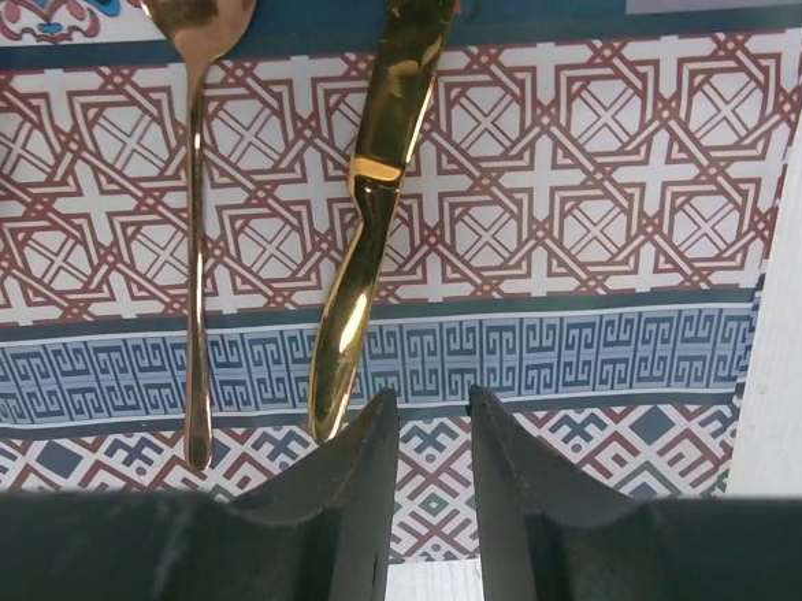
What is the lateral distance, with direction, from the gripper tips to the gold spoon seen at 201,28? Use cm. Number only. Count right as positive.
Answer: -6.7
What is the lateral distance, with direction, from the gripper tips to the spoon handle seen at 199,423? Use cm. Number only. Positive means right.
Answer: -9.6
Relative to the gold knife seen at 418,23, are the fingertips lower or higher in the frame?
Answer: lower
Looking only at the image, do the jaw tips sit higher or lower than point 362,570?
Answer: higher
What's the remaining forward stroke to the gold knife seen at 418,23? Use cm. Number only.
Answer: 9.2
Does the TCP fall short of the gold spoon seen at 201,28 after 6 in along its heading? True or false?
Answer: false
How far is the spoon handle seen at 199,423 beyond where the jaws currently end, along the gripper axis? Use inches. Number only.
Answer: 1.1
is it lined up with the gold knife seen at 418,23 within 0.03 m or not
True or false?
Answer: false
